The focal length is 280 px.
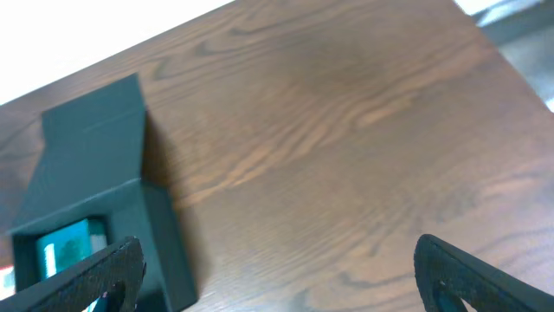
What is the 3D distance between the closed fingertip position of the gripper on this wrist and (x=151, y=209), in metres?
0.33

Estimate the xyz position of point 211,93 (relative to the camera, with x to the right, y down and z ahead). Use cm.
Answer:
(-11.2, -10.9, 50.0)

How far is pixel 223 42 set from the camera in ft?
1.74

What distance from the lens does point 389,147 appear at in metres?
0.43

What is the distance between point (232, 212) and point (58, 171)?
0.29 metres

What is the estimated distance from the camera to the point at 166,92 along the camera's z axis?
0.51 metres

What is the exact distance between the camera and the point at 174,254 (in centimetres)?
39.3

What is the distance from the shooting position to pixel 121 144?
0.44m

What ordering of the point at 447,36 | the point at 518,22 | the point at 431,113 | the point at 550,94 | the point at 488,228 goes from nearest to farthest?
1. the point at 488,228
2. the point at 431,113
3. the point at 447,36
4. the point at 550,94
5. the point at 518,22

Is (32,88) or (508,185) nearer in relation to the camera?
(508,185)

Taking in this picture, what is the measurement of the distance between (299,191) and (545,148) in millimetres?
365

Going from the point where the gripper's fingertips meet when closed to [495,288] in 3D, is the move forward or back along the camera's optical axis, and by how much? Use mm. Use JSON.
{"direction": "back", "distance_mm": 33}

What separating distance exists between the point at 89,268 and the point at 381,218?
0.40 meters

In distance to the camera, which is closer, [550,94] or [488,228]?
[488,228]

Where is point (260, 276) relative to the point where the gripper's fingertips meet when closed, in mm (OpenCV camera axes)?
(-20, 140, 310)

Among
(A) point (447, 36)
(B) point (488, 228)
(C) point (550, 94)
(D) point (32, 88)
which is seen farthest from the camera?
(C) point (550, 94)

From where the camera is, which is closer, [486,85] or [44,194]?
[44,194]

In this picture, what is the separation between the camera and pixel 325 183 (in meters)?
0.43

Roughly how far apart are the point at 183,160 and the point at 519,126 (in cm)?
52.8

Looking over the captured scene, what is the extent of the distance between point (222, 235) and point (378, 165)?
260 mm

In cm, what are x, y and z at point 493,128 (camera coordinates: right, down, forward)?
(33.5, -3.9, 42.5)

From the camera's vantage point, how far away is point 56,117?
52.4cm

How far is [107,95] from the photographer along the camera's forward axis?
0.52m

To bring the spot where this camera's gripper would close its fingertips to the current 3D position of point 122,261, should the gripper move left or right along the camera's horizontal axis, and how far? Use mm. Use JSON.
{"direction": "left", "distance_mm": 45}

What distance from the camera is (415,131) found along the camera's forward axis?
0.44 meters

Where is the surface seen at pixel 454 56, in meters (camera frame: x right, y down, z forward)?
(0.302, -0.164, 0.466)

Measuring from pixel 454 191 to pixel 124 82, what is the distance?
592mm
